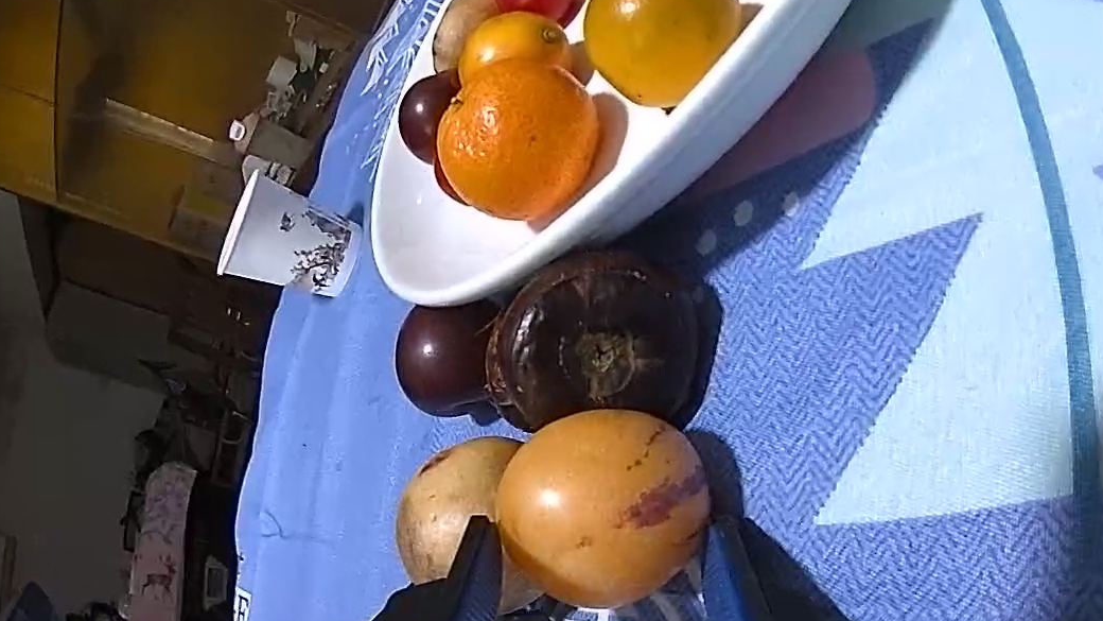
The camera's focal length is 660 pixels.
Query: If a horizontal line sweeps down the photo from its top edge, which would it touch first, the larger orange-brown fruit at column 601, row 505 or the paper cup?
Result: The paper cup
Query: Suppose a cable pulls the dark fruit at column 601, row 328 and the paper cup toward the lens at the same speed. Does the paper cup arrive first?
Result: No
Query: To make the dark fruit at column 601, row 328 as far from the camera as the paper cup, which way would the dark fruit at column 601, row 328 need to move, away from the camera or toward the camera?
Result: Away from the camera
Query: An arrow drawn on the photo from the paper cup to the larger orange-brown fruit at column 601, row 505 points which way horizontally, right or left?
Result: Right
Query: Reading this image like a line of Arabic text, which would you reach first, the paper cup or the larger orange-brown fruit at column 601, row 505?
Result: The larger orange-brown fruit
